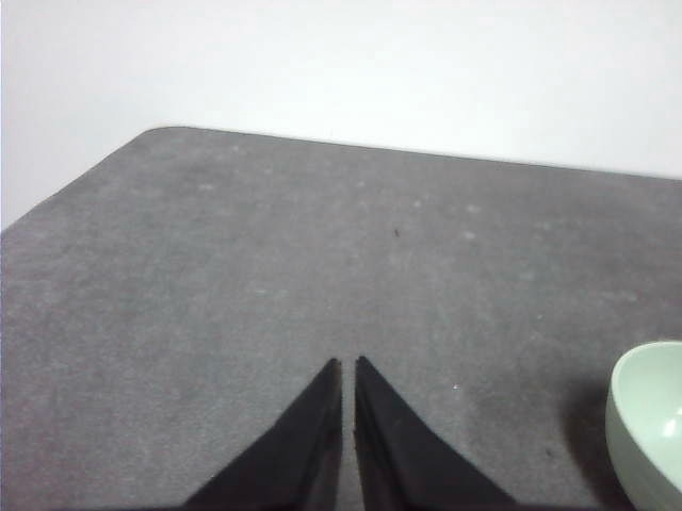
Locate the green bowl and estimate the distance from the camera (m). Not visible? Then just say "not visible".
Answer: (x=650, y=427), 0.283 m
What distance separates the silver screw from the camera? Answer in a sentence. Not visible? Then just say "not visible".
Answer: not visible
